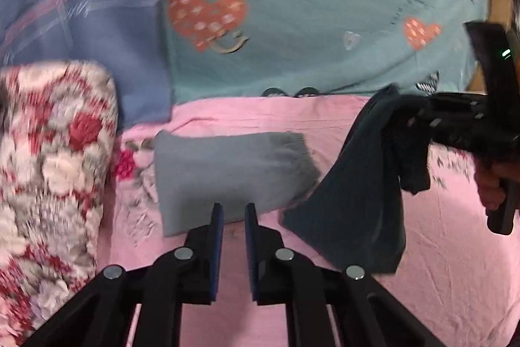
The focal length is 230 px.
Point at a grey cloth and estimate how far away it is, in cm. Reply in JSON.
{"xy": [269, 170], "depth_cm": 36.4}
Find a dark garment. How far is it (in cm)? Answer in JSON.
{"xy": [386, 152], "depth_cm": 18.4}
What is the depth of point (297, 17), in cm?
40.8
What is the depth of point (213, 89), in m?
0.531
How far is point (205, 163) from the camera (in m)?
0.372
